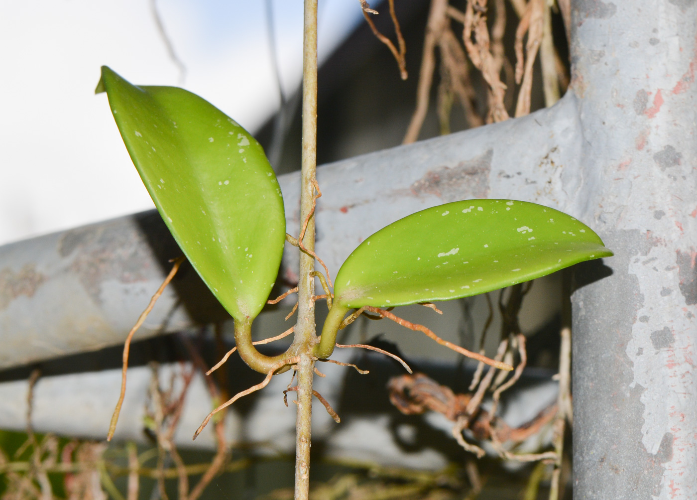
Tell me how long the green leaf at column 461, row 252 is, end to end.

It's about 3.0 inches long.

